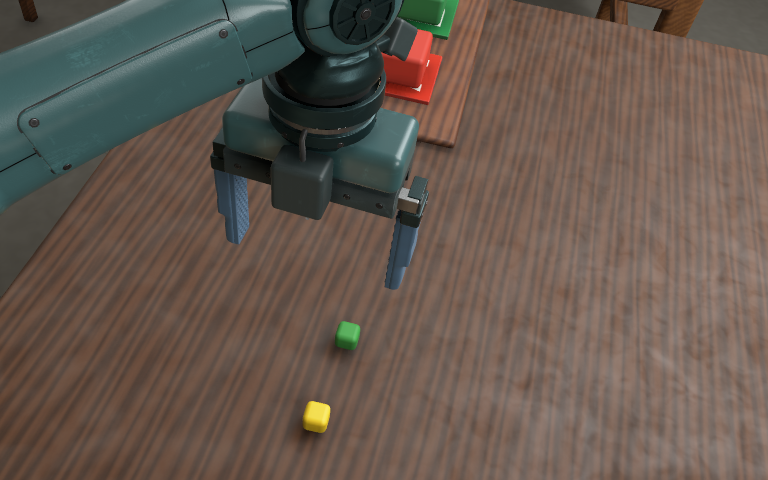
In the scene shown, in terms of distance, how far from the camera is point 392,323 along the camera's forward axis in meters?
0.841

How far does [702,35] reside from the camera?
2816 mm

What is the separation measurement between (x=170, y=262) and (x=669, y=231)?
0.679 meters

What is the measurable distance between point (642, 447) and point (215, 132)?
0.702m

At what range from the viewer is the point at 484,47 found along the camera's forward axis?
1247mm

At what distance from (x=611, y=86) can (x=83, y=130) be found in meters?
1.064

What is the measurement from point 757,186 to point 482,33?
52.9 cm

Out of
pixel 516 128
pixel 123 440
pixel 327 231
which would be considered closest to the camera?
pixel 123 440

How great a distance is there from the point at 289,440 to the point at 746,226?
28.43 inches

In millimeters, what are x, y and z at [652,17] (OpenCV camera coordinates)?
(1093, -906, 2866)

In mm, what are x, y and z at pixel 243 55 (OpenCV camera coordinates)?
(-65, -86, 328)

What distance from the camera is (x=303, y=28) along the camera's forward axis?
335 millimetres

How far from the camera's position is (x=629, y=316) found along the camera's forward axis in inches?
34.92

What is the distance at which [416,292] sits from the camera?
87.6 cm

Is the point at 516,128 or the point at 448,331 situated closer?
the point at 448,331

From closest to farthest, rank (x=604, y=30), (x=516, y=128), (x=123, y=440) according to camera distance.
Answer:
1. (x=123, y=440)
2. (x=516, y=128)
3. (x=604, y=30)

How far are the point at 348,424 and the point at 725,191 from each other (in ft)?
2.267

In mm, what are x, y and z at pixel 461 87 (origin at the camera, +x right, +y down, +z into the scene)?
(125, -247, 1140)

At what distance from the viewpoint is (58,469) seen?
68.7 cm

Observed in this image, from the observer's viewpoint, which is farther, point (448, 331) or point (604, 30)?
point (604, 30)

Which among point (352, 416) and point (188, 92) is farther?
point (352, 416)

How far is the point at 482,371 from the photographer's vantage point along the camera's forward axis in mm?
811

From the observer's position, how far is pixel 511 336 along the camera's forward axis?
0.848 m
